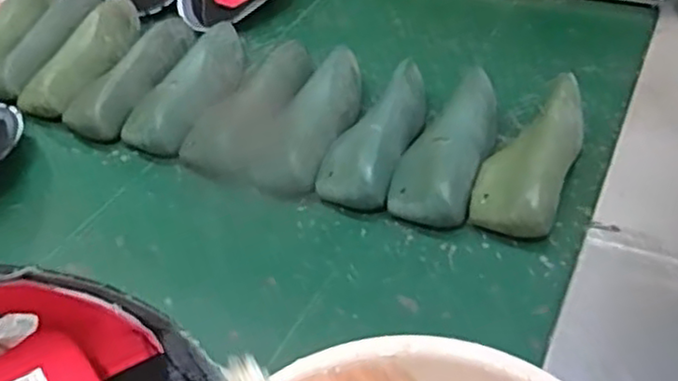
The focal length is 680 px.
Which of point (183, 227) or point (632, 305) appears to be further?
point (183, 227)

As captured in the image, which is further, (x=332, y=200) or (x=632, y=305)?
(x=332, y=200)

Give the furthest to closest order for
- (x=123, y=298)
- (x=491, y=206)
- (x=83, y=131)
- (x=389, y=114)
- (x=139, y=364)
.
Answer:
(x=83, y=131), (x=389, y=114), (x=491, y=206), (x=139, y=364), (x=123, y=298)

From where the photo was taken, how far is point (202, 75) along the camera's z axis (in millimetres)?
946

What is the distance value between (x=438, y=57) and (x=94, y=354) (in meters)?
0.760

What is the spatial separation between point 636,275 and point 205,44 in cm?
65.0

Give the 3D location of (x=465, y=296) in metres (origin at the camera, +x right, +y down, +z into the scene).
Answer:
(0.129, 0.108, 0.698)

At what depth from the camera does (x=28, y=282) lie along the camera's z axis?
0.981 ft

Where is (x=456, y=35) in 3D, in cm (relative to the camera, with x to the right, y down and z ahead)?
(17.9, -23.7, 104.2)

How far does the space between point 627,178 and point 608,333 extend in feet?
0.719

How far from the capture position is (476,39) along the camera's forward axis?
1.026 meters

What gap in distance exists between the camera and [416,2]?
1.138 meters

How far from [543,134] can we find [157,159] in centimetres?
49.5

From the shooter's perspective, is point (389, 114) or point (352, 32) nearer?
point (389, 114)

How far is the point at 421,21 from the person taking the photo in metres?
1.086

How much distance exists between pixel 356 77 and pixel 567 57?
0.305 metres

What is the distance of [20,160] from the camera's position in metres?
0.944

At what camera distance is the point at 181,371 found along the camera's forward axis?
357 mm

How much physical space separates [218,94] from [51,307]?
642 millimetres

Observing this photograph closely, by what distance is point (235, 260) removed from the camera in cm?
78.7

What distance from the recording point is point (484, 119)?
2.672 ft

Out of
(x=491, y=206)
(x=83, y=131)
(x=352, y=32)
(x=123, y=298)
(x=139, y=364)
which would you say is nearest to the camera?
(x=123, y=298)

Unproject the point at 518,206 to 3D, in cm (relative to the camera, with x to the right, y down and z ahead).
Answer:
(19.0, 1.7, 72.3)
